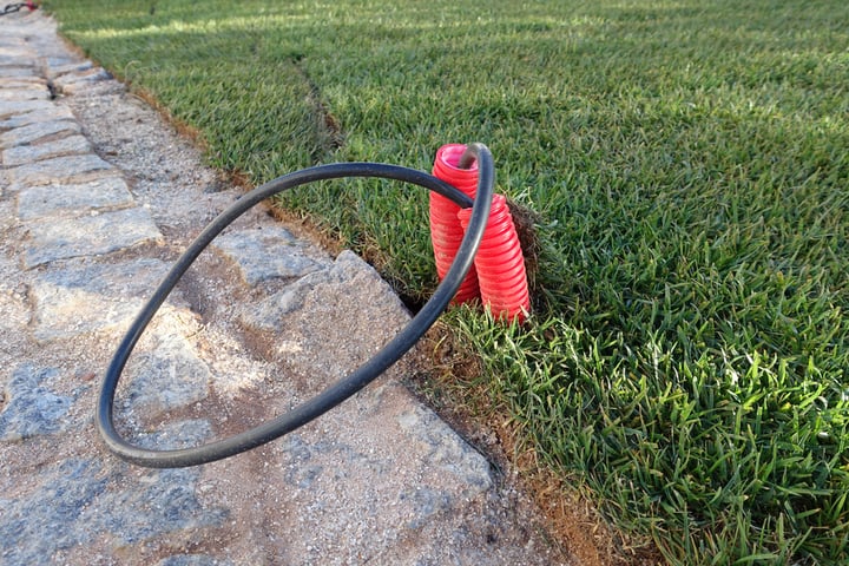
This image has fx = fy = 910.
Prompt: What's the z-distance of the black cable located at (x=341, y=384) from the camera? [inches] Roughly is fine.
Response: About 28 inches.

